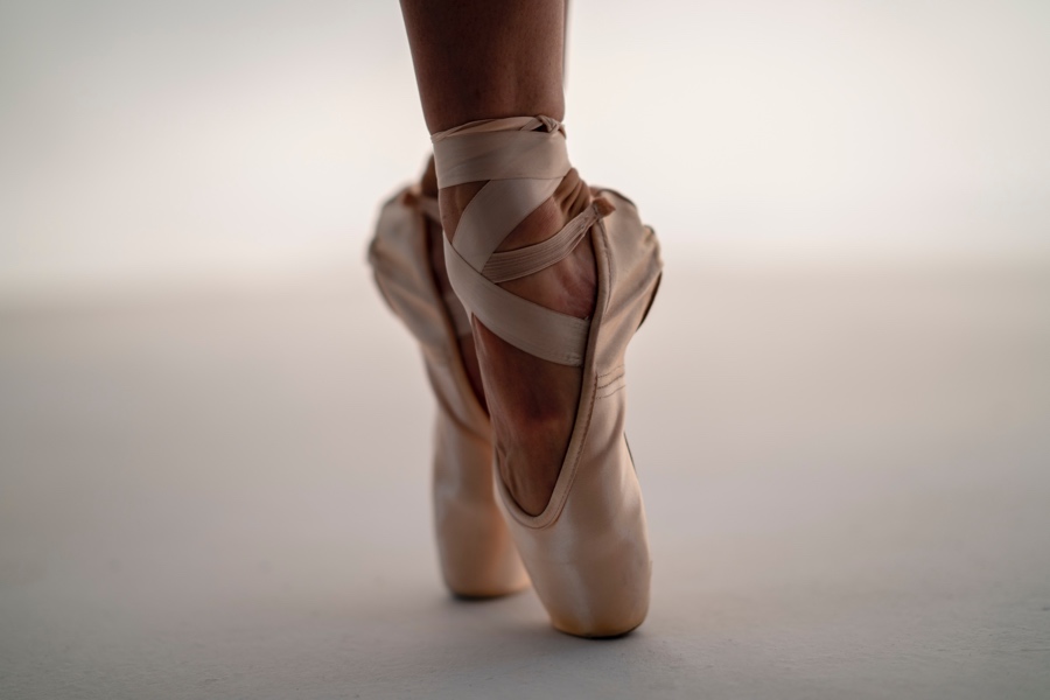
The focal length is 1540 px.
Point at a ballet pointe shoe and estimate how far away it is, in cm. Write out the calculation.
Position in the image: (597, 453)
Edges: (517, 117), (615, 635)
Span in the image = sqrt((615 - 517)^2 + (635 - 117)^2) = 527 px
Real span ≈ 26.0 cm
Depth = focal length * real span / span in the image = 1540 * 26.0 / 527 = 76.0 cm
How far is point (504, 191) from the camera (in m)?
0.742
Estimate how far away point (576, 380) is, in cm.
75.8
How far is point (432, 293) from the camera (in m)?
0.879
